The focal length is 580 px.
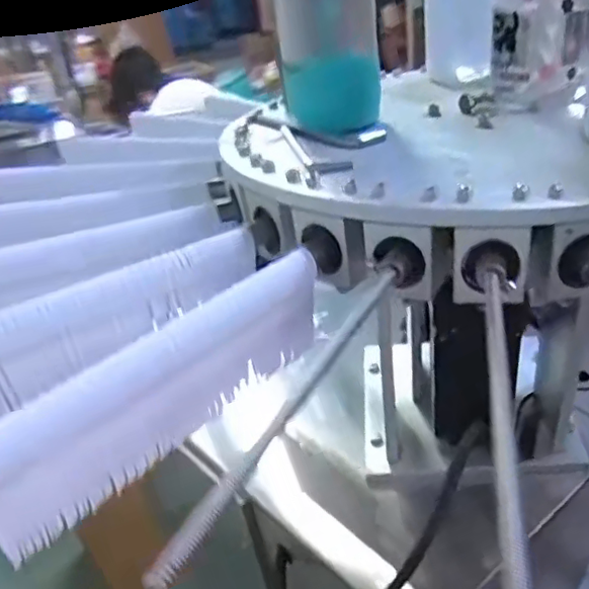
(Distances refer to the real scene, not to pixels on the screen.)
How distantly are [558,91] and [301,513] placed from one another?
1.391 ft

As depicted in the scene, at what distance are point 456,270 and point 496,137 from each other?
0.475 feet

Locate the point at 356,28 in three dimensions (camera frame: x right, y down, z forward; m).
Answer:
(0.049, -0.187, 0.467)

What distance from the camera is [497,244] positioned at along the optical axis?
12.52 inches

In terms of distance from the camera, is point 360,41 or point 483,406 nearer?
point 360,41

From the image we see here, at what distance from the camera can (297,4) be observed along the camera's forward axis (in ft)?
1.614

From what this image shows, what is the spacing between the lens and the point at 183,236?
0.449m

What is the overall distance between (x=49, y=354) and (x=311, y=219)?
0.170 meters

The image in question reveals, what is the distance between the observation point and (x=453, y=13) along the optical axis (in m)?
0.570

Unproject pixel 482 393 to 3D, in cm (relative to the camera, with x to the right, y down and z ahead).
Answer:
(20.3, 10.6, 60.1)

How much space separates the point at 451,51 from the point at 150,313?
15.46 inches

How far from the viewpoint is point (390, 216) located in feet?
1.105

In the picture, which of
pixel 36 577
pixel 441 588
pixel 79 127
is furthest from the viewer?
pixel 79 127

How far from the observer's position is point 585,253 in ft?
1.035

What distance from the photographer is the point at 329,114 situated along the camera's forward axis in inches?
18.68

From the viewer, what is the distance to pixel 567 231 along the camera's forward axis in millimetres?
309

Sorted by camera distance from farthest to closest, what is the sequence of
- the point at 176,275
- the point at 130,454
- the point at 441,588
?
the point at 441,588
the point at 176,275
the point at 130,454

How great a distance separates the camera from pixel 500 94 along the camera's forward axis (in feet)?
1.652

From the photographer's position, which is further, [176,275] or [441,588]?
[441,588]

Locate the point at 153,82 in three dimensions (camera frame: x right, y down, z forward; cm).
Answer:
(-46.2, -69.8, 229.0)

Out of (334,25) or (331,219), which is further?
(334,25)

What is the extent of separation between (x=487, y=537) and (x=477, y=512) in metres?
0.026

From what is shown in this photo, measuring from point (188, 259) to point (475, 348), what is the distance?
0.347m
